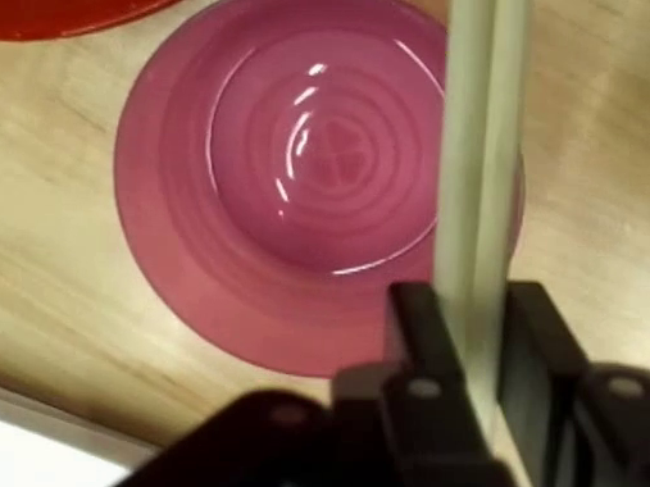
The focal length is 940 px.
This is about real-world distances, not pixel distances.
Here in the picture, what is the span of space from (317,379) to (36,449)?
0.103m

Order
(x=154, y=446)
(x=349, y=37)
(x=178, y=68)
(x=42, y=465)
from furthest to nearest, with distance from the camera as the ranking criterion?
1. (x=154, y=446)
2. (x=42, y=465)
3. (x=349, y=37)
4. (x=178, y=68)

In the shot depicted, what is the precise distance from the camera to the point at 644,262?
312 millimetres

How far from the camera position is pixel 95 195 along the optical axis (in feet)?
1.100

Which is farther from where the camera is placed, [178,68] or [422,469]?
[178,68]

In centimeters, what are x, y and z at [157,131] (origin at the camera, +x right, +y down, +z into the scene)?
(-5.1, -3.4, 28.4)

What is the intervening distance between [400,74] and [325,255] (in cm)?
6.7

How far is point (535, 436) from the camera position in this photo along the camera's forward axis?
0.471 ft

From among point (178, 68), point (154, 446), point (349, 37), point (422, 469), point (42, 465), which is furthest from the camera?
point (154, 446)

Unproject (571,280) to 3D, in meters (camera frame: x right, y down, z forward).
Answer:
(0.083, 0.012, 0.318)

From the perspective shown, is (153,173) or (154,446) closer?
(153,173)

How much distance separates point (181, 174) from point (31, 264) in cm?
8.7

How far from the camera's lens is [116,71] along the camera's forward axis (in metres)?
0.319

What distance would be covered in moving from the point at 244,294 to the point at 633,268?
5.07 inches

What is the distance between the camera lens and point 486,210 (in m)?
0.160

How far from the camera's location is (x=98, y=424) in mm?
369

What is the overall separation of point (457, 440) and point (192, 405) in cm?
25.7

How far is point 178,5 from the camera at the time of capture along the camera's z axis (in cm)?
30.8

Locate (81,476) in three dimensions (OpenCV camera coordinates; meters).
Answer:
(-0.086, 0.082, 0.330)

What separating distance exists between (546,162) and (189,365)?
15.0cm

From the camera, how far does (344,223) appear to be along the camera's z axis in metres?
0.320

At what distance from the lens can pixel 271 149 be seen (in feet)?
1.033

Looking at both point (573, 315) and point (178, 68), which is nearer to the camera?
point (178, 68)
